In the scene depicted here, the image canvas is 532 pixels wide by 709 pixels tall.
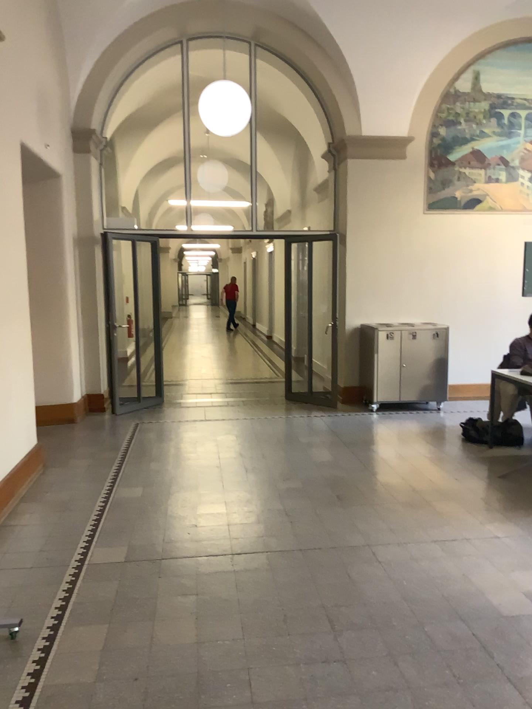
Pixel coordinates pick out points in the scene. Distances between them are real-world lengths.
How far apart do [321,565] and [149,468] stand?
2026 millimetres

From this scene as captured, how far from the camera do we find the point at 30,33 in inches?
179

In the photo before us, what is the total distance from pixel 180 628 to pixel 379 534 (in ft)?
4.70

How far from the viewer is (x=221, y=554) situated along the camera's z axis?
334cm

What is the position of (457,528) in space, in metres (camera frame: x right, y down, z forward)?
(1.19, 1.13, 3.63)

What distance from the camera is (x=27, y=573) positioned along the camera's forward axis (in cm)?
313

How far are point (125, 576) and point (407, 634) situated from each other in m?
1.46

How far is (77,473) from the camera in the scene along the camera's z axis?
4652 millimetres

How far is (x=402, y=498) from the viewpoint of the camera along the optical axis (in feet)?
13.6

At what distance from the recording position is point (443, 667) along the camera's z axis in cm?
236

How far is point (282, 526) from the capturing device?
371 cm

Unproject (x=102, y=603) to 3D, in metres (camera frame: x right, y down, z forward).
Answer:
(-0.79, 1.24, 2.84)

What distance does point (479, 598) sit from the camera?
284 centimetres

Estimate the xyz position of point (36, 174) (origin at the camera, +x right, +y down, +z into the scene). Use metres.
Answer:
(-1.85, -1.39, 4.75)

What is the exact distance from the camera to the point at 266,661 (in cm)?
240

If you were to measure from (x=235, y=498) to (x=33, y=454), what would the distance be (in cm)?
164
